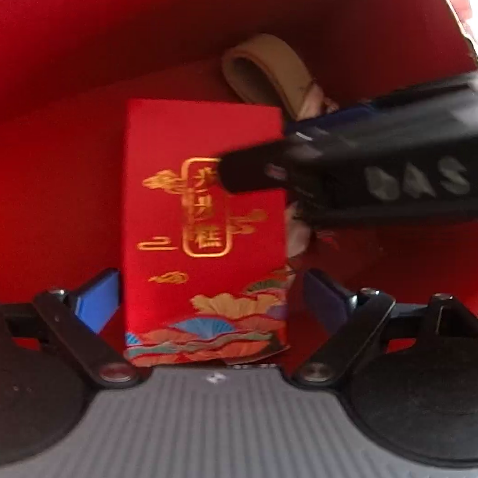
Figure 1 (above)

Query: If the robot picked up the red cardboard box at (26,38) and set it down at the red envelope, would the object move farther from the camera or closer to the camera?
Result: farther
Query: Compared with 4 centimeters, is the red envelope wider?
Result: yes
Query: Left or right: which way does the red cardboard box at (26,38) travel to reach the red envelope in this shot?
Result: right
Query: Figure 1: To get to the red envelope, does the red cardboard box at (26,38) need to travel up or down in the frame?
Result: down
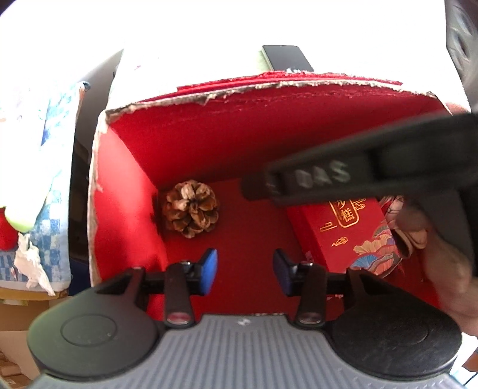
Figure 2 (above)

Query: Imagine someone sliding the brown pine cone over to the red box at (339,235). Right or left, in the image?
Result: right
